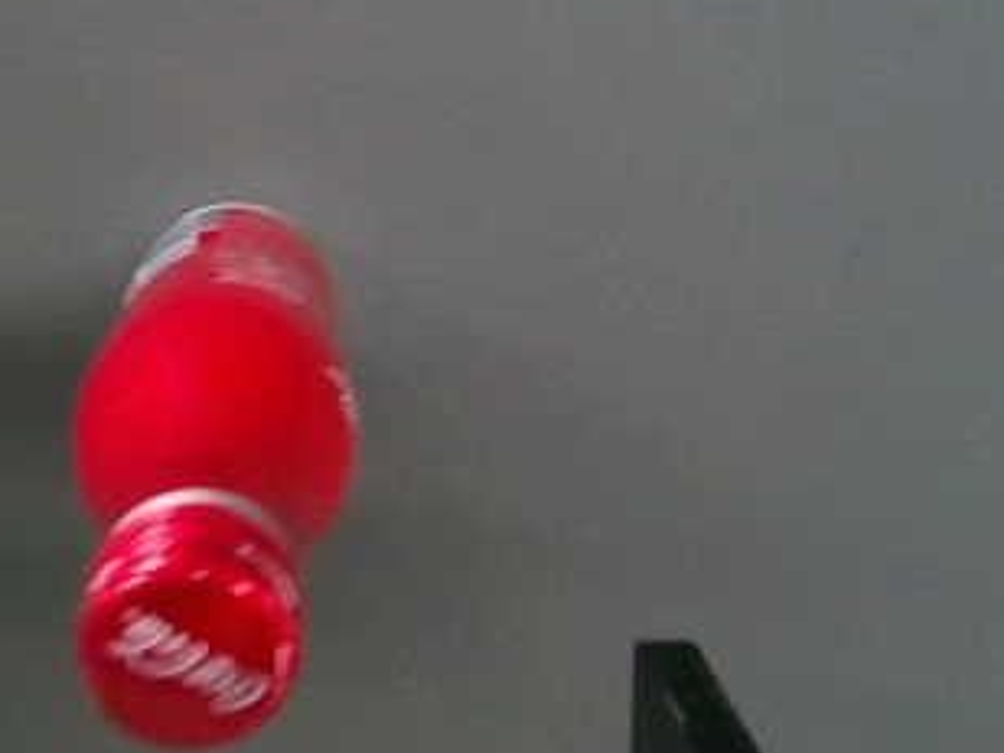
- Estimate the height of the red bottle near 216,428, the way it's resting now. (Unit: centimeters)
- 18.3 centimeters
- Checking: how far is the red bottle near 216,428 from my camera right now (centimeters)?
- 18.8 centimeters
